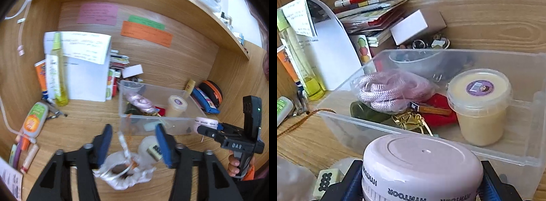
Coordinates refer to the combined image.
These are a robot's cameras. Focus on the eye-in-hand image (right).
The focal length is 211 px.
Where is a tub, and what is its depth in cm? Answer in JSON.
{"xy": [479, 105], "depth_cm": 18.8}
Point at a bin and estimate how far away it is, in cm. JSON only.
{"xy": [532, 125], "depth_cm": 23.4}
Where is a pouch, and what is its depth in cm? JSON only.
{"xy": [284, 186], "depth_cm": 17.8}
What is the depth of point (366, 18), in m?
0.305
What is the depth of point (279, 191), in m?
0.172
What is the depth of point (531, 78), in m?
0.239
